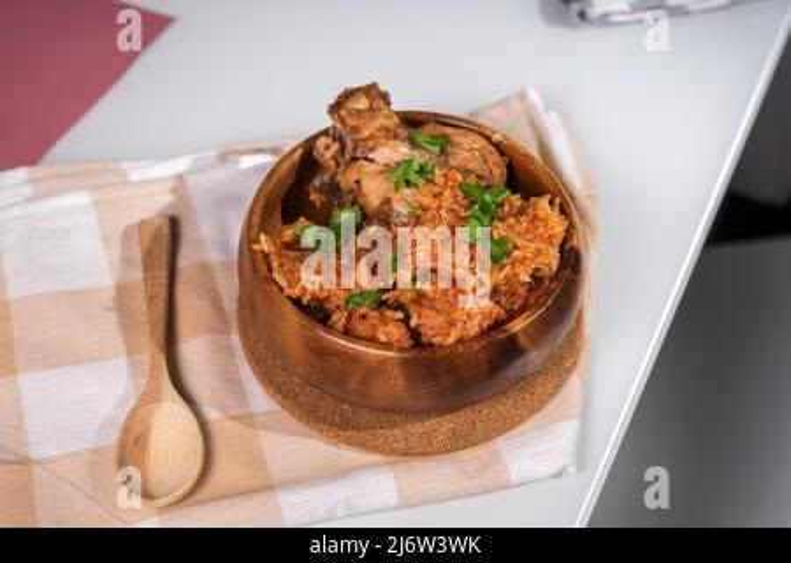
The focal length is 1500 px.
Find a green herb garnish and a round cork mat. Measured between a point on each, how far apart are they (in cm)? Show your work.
Green herb garnish: at (482, 206), depth ≈ 86.2 cm
Round cork mat: at (415, 424), depth ≈ 85.9 cm
Difference across the image ≈ 13.1 cm
Depth difference = 86.2 − 85.9 = 0.3 cm
Total distance = √(difference across the image² + depth difference²) = √(13.1² + 0.3²) = 13.1 cm
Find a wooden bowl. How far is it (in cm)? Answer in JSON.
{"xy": [382, 361], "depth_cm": 80.8}
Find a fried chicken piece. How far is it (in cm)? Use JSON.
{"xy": [470, 153], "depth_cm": 89.3}
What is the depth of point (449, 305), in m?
0.820
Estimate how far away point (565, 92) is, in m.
1.104
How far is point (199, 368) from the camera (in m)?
0.912
